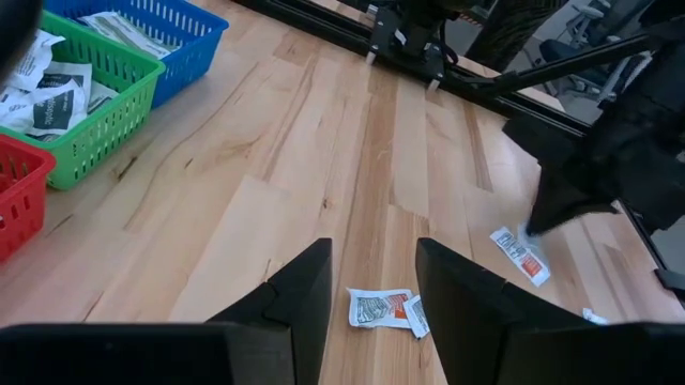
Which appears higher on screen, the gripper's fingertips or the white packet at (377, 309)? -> the gripper's fingertips
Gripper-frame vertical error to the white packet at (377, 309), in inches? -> 4.3 inches down
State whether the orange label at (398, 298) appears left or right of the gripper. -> right
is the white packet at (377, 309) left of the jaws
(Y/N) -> N
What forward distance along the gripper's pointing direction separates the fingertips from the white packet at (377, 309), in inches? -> approx. 4.4 inches
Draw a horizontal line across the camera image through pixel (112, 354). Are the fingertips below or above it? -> above
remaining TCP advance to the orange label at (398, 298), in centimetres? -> approx. 12.6 centimetres
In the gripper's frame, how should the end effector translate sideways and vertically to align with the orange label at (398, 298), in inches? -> 1.2 inches right, then 4.3 inches down
